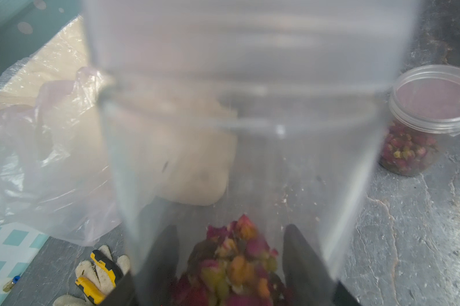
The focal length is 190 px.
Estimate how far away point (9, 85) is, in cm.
22.2
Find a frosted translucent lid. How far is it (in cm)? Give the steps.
Position in the image: (439, 96)
Endpoints: (433, 132), (446, 65)
Apparent size = √((446 - 433)² + (132 - 65)²) = 68 px
Actual size ≈ 6.6 cm
Distance = focal length × actual size / apparent size = 190 × 6.6 / 68 = 18.4 cm
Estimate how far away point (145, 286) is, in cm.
6.3
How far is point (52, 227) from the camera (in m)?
0.134
